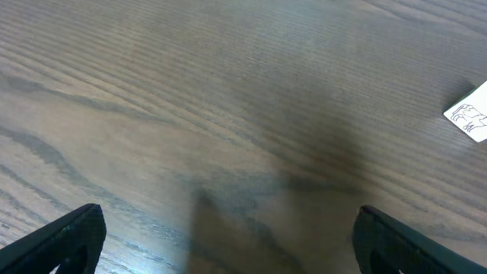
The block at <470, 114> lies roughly 206 mm from the fingertips.
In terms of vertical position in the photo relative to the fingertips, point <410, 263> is further down.
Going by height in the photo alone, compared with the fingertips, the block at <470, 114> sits higher.
